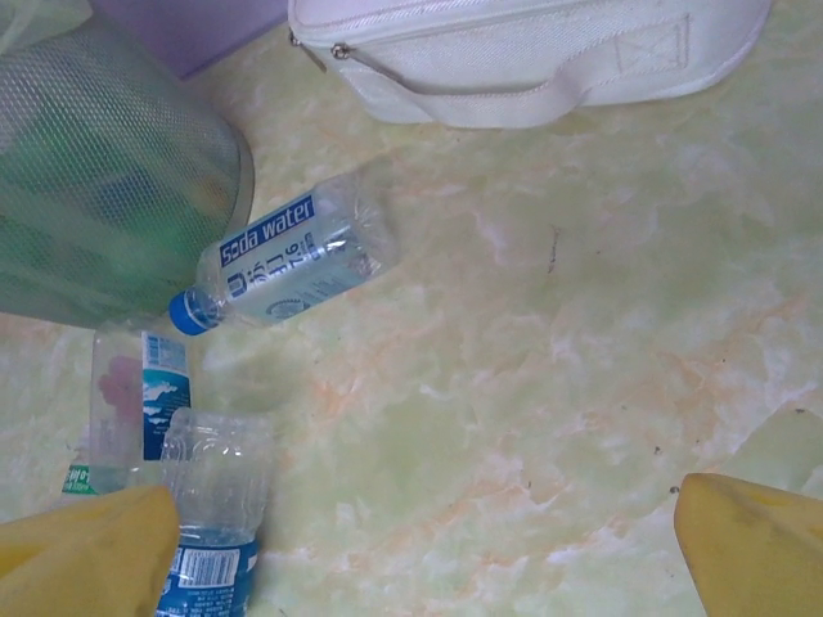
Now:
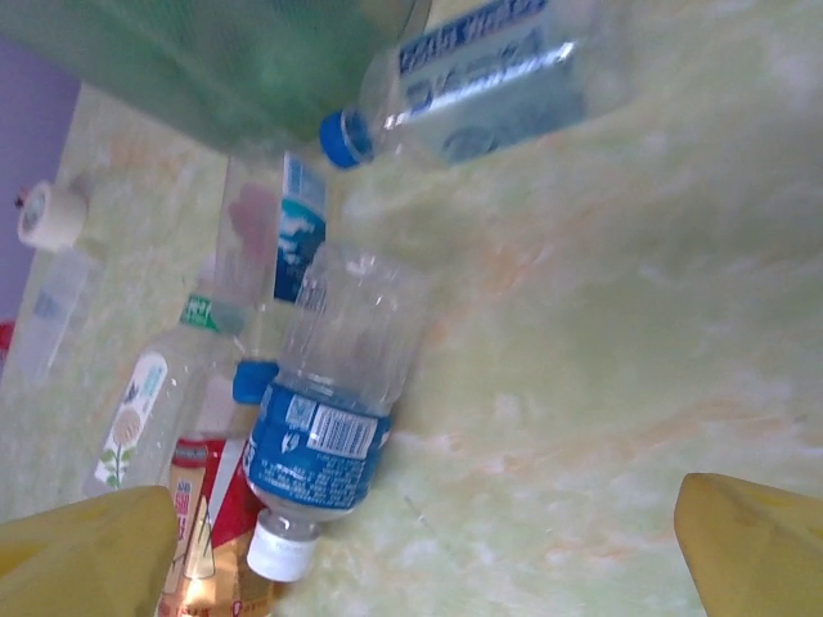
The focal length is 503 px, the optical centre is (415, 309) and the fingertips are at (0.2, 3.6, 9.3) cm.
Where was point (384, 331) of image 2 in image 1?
[234, 475]
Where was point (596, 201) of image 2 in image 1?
[386, 339]
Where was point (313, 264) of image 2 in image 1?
[170, 428]
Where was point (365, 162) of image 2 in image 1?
[211, 328]
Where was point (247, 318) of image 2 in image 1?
[121, 480]
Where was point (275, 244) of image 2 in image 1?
[142, 410]
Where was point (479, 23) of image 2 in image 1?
[272, 226]
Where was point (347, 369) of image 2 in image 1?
[206, 513]
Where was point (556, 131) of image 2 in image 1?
[351, 289]
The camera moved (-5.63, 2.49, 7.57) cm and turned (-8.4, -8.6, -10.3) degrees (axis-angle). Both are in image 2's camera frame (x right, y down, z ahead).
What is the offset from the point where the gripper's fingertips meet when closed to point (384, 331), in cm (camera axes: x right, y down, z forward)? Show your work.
Match in image 1: (234, 475)
Lens distortion: small
Corrected for the turn = (234, 475) rotated by (8.4, 8.6, 10.3) degrees = (301, 366)
Parallax in x = 301 - 384 = -83 px
Pixels from centre = 301 - 415 = -114 px
Depth = (focal length * move right - pixels from centre * move ahead) / parallax = (503 * (-5.63) - (-114) * 7.57) / (-83) = (-2831.89 - (-862.98)) / (-83) = -1968.91 / (-83) = 23.7 cm
Right of the camera = (x - centre x) * depth / focal length = (384 - 415) * 23.7 / 503 = -1.5 cm
Down from the camera = (y - centre y) * depth / focal length = (331 - 309) * 23.7 / 503 = 1.0 cm
Offset = (right, down, depth) - fingertips = (-1.5, 1.0, 23.7) - (0.2, 3.6, 9.3) = (-1.7, -2.6, 14.4) cm
Between the fingers? no
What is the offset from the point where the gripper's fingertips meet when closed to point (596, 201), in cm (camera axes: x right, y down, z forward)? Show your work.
Match in image 1: (386, 339)
Lens distortion: small
Corrected for the turn = (386, 339) rotated by (8.4, 8.6, 10.3) degrees = (463, 266)
Parallax in x = 463 - 596 = -133 px
Pixels from centre = 463 - 415 = 48 px
Depth = (focal length * move right - pixels from centre * move ahead) / parallax = (503 * (-5.63) - 48 * 7.57) / (-133) = (-2831.89 - 363.36) / (-133) = -3195.25 / (-133) = 24.0 cm
Right of the camera = (x - centre x) * depth / focal length = (596 - 415) * 24.0 / 503 = 8.6 cm
Down from the camera = (y - centre y) * depth / focal length = (201 - 309) * 24.0 / 503 = -5.2 cm
Offset = (right, down, depth) - fingertips = (8.6, -5.2, 24.0) - (0.2, 3.6, 9.3) = (8.4, -8.8, 14.7) cm
Between the fingers? no
